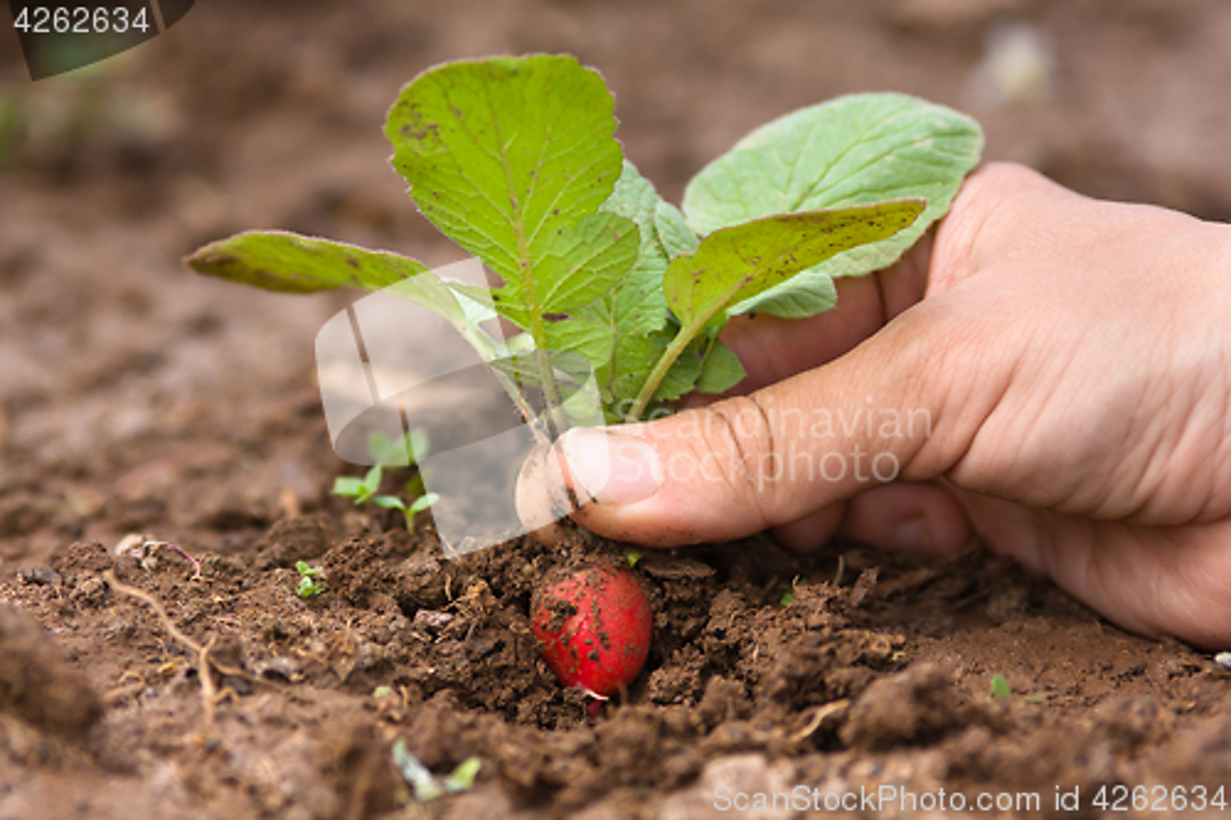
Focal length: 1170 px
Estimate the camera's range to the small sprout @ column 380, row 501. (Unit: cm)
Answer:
22.6
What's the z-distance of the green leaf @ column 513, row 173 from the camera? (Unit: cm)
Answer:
19.1
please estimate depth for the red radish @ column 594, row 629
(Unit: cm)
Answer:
20.1
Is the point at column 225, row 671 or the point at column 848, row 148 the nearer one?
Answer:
point at column 225, row 671
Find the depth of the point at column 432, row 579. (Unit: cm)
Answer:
20.8
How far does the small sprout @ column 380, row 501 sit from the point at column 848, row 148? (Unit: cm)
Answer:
11.4
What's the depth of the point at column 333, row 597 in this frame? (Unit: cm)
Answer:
20.6
